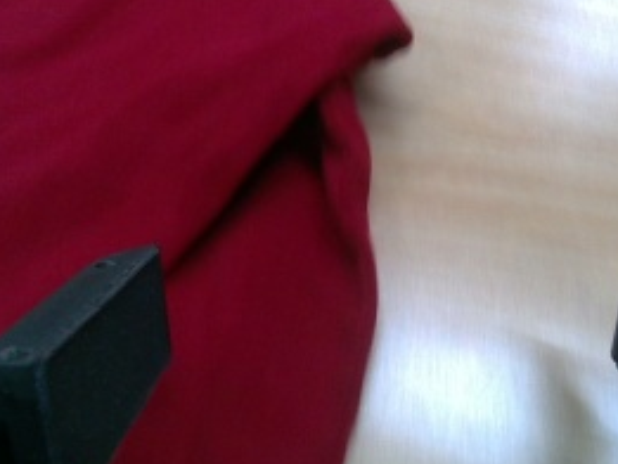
> Please estimate how far pixel (612, 202) lies from pixel (157, 117).
a. 13 cm
b. 8 cm
c. 37 cm
d. 22 cm
a. 13 cm
> Please estimate how far pixel (443, 429) lies from pixel (252, 365).
a. 5 cm
b. 2 cm
c. 10 cm
d. 1 cm
a. 5 cm
> Please estimate how far pixel (564, 171) lies from pixel (275, 313).
a. 6 cm
b. 4 cm
c. 9 cm
c. 9 cm
> Checking: how far is pixel (443, 429) from my camera right now?
a. 11 cm
b. 7 cm
c. 17 cm
d. 5 cm
a. 11 cm
> From where this photo was taken, how far away is pixel (275, 313)?
a. 79 cm
b. 11 cm
c. 42 cm
d. 22 cm
b. 11 cm
> If I'm looking through this camera, how far away is pixel (564, 171)?
a. 8 cm
b. 14 cm
b. 14 cm
> Give the depth of pixel (157, 117) relative to the camera.
a. 9 cm
b. 15 cm
c. 5 cm
b. 15 cm
> How far is pixel (612, 202) from where the picture was taken?
a. 89 cm
b. 47 cm
c. 25 cm
d. 13 cm
d. 13 cm
